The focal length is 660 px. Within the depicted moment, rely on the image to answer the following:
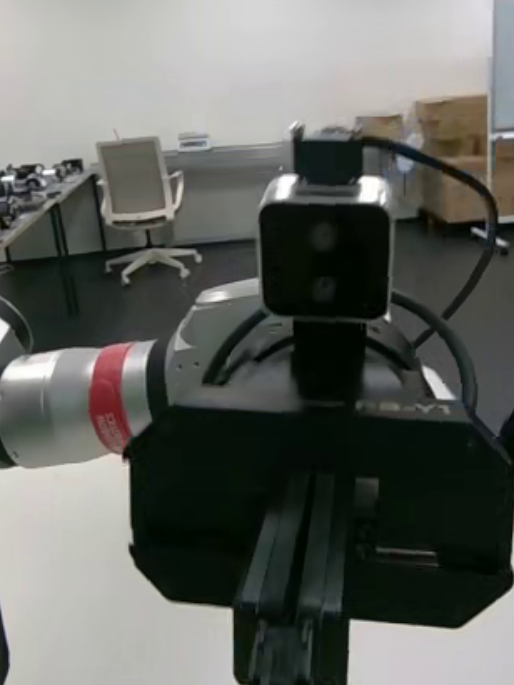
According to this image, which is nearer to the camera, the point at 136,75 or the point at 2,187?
the point at 2,187

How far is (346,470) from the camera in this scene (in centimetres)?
19.7

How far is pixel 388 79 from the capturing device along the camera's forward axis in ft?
16.030

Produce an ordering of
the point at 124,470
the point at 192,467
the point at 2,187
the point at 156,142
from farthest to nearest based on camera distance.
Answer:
the point at 156,142 → the point at 2,187 → the point at 124,470 → the point at 192,467

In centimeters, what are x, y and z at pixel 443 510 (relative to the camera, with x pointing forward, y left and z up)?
(19.6, -5.5, -4.9)

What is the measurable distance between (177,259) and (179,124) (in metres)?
1.039

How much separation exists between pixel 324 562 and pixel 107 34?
518.4 centimetres

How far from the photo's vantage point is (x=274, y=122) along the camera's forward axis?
16.240ft

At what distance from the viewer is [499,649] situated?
591 millimetres

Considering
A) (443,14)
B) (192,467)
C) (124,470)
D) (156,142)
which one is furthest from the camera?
(443,14)

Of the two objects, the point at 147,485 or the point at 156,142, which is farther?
the point at 156,142

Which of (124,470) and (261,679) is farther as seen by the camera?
(124,470)

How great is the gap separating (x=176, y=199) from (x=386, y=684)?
4.294 m

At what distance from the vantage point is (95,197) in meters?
5.112

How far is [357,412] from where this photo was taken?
0.197 meters

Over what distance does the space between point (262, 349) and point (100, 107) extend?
16.490 feet

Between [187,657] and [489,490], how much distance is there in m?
0.509

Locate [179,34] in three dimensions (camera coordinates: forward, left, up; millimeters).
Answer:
(4689, 578, 2284)

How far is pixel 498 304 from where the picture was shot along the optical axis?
3.674 m

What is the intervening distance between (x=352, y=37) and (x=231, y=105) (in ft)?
3.506

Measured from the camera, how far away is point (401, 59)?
15.886ft

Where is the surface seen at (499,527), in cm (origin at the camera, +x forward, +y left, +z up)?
(19.4, -7.1, -5.4)

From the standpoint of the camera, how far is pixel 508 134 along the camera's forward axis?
14.224 ft
